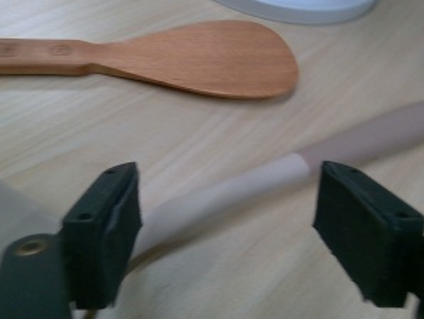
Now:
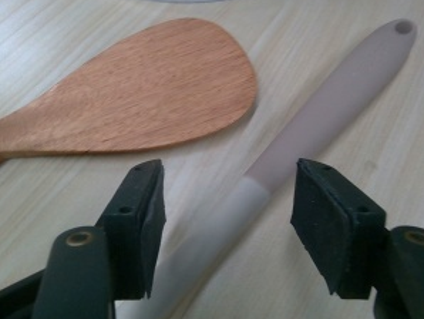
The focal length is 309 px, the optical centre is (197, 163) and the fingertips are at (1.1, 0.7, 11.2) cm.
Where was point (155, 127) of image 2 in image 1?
[217, 81]
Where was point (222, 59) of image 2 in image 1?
[275, 54]
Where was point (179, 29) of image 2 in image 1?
[247, 27]
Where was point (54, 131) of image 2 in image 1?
[138, 63]
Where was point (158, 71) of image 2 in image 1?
[225, 49]
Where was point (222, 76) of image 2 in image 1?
[273, 65]
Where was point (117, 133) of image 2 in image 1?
[186, 77]
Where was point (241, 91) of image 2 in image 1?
[286, 77]
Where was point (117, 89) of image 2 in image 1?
[192, 50]
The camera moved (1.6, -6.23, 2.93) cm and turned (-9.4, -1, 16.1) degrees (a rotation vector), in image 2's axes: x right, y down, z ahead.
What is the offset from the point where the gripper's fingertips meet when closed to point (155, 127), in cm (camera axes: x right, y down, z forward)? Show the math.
Match in image 1: (217, 81)
Lens distortion: small
Without the rotation = (217, 81) rotated by (9.4, 1, -16.1) degrees = (191, 21)
Parallax in y = 21 − 127 = -106 px
Pixels from centre = 21 − 163 = -142 px
Depth = (focal length × move down − pixels from centre × move ahead) ÷ parallax = (309 × (-6.23) − (-142) × 2.93) ÷ (-106) = (-1925.07 − (-416.06)) ÷ (-106) = -1509.01 ÷ (-106) = 14.2 cm
Right of the camera = (x − centre x) × depth ÷ focal length = (155 − 197) × 14.2 ÷ 309 = -1.9 cm
Down from the camera = (y − centre y) × depth ÷ focal length = (127 − 163) × 14.2 ÷ 309 = -1.7 cm
From the fingertips = (right, down, depth) − fingertips = (-1.9, -1.7, 14.2) − (1.1, 0.7, 11.2) = (-3.0, -2.4, 3.0) cm
Is that point where the fingertips would close? no
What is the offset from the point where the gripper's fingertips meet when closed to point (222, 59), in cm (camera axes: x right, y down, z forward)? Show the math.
Match in image 1: (275, 54)
Lens distortion: small
Without the rotation = (275, 54) rotated by (9.4, 1, -16.1) degrees = (244, -27)
Parallax in y = -27 − 59 = -86 px
Pixels from centre = -27 − 163 = -190 px
Depth = (focal length × move down − pixels from centre × move ahead) ÷ parallax = (309 × (-6.23) − (-190) × 2.93) ÷ (-86) = (-1925.07 − (-556.7)) ÷ (-86) = -1368.37 ÷ (-86) = 15.9 cm
Right of the camera = (x − centre x) × depth ÷ focal length = (222 − 197) × 15.9 ÷ 309 = 1.3 cm
Down from the camera = (y − centre y) × depth ÷ focal length = (59 − 163) × 15.9 ÷ 309 = -5.4 cm
From the fingertips = (right, down, depth) − fingertips = (1.3, -5.4, 15.9) − (1.1, 0.7, 11.2) = (0.2, -6.1, 4.7) cm
Is that point where the fingertips would close? no
